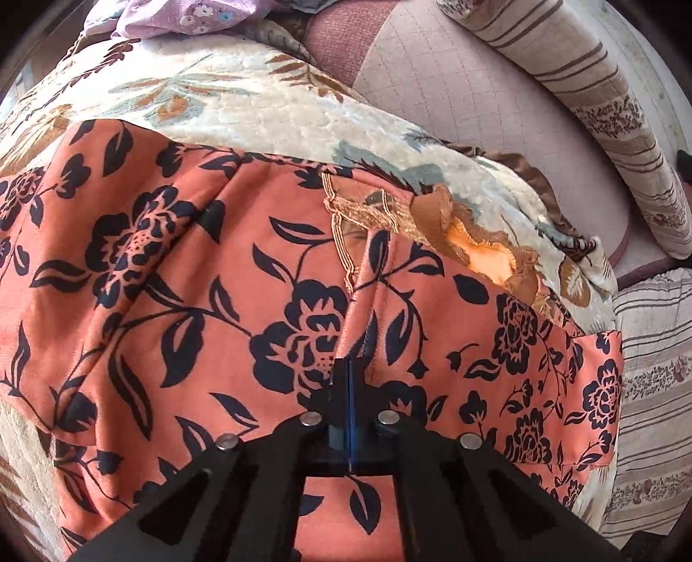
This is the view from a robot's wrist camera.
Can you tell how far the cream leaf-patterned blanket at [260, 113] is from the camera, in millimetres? 185
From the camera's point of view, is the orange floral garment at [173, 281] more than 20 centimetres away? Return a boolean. False
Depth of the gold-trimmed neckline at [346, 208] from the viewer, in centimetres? 16.4
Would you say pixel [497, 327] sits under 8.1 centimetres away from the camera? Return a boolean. False
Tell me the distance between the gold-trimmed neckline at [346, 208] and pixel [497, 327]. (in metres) 0.134
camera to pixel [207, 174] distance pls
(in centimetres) 12.6
